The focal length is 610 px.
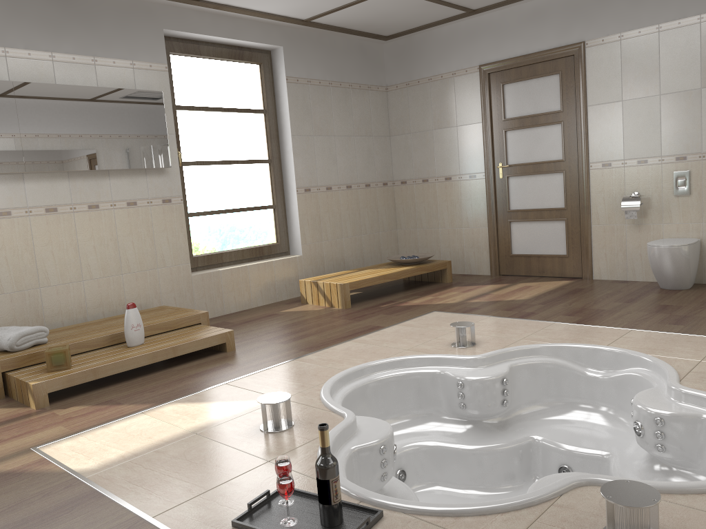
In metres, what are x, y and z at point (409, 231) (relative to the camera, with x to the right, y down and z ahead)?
(0.65, -0.38, 7.03)

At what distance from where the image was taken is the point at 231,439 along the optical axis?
8.50ft

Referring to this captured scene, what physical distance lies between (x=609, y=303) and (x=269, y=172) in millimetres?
3303

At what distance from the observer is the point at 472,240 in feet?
21.2

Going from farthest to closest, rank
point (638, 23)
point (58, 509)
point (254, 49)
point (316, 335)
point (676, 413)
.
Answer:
point (254, 49) > point (638, 23) > point (316, 335) > point (676, 413) > point (58, 509)

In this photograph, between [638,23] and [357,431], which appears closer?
[357,431]

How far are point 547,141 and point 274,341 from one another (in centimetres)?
332

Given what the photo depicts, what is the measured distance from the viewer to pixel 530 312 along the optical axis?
14.8 ft

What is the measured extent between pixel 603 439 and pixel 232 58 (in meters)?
4.42

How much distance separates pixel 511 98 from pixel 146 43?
3.39 meters

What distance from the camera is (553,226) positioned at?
19.3 ft

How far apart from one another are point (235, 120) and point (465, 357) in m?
3.38

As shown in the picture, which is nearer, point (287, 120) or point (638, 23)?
point (638, 23)

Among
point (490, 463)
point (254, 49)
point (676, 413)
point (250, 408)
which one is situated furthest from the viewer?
point (254, 49)

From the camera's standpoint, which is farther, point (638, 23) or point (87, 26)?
point (638, 23)

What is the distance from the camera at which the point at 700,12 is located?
188 inches

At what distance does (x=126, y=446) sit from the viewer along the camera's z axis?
103 inches

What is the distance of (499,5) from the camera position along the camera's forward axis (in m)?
5.68

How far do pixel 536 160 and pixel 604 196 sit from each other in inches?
29.7

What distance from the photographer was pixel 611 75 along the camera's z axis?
528cm

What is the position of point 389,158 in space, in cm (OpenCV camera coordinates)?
(42, -121, 702)

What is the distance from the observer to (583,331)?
3.85m

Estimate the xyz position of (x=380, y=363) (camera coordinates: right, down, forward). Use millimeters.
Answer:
(159, 565, 3492)
